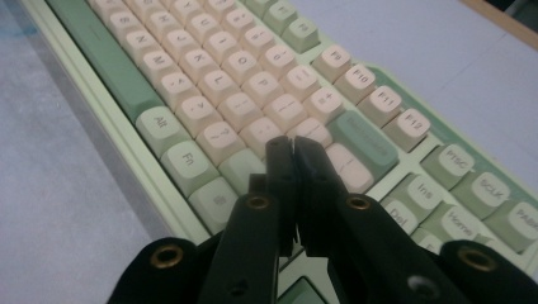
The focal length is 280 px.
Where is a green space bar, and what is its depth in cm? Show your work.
Pixel: (130, 88)
Endpoints: (90, 62), (117, 43)
Size in pixels = sqrt((117 - 90)^2 + (62 - 43)^2) = 33 px
Physical size ≈ 1.7 cm
Depth = focal length * physical size / size in pixels = 280 * 1.7 / 33 = 14.4 cm
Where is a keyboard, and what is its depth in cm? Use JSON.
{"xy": [208, 76], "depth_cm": 14.5}
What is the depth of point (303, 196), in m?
0.079
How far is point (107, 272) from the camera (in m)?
0.118
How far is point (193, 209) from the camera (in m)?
0.118
